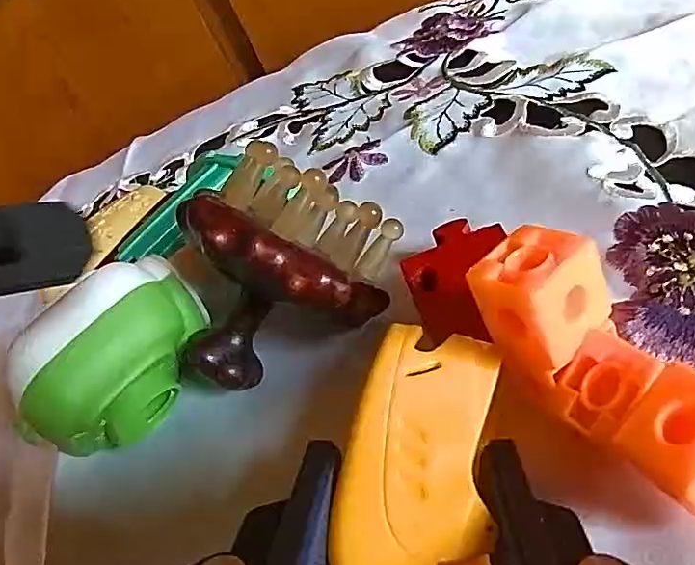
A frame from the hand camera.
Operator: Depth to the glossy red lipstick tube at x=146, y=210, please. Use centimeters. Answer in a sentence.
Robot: I don't see a glossy red lipstick tube.
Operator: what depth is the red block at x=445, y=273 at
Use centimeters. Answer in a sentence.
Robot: The distance between the lens and the red block at x=445, y=273 is 16 cm.
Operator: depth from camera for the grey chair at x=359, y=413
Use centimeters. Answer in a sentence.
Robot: This photo doesn't show any grey chair.
